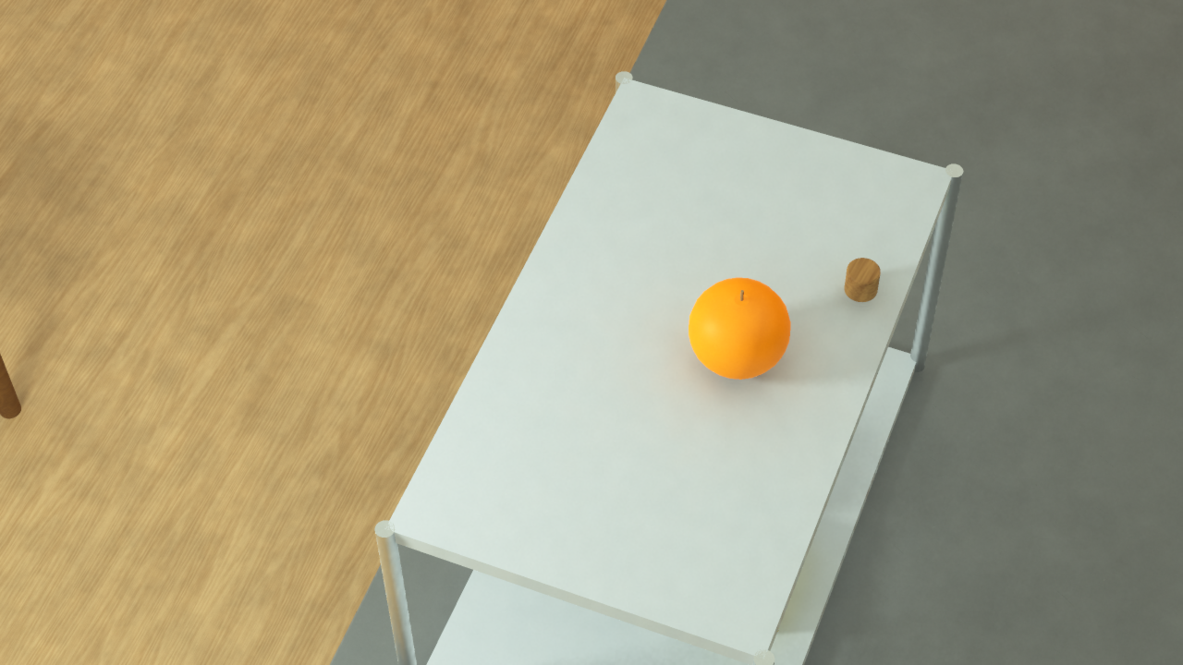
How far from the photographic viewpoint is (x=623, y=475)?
1582mm

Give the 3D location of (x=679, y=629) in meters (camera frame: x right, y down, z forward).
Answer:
(0.062, 0.210, 1.503)

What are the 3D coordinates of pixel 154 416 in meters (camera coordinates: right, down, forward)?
(-0.562, 0.108, 2.731)

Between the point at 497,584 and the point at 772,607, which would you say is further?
the point at 497,584

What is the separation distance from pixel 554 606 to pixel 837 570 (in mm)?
247

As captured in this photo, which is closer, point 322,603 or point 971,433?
point 971,433

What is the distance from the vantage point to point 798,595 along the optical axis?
1.816 meters

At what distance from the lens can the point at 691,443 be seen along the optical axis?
1.598m

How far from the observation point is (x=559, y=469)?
158.5 centimetres

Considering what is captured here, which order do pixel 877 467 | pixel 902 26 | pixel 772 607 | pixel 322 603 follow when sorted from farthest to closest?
pixel 322 603
pixel 902 26
pixel 877 467
pixel 772 607

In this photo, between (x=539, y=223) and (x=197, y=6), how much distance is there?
670mm

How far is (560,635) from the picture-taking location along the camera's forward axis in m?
1.795

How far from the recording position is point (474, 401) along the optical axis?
1.623 m

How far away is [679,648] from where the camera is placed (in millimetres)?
1787

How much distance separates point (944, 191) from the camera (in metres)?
1.744

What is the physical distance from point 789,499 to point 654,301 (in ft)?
0.684

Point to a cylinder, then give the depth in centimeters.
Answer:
(862, 280), 165.8 centimeters

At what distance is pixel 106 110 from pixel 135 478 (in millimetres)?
641
